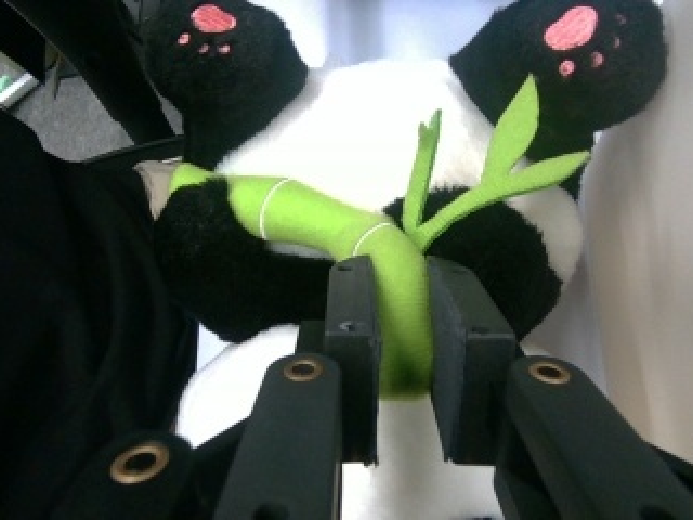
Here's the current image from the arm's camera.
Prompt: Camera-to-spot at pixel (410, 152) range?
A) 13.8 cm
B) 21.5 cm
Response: A

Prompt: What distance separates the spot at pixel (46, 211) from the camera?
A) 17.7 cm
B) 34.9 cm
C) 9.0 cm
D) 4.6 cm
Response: B

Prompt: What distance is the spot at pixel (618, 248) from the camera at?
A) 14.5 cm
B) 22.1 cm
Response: B

